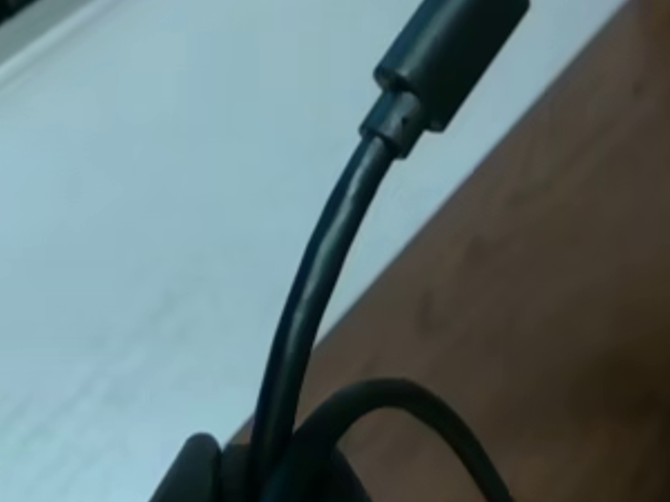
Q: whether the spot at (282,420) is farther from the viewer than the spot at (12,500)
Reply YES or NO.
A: NO
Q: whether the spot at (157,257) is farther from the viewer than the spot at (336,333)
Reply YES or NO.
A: NO
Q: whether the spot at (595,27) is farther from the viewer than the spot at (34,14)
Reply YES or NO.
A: YES
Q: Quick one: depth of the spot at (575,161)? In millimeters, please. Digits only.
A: 732
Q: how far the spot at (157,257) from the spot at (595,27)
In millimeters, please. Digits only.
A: 622
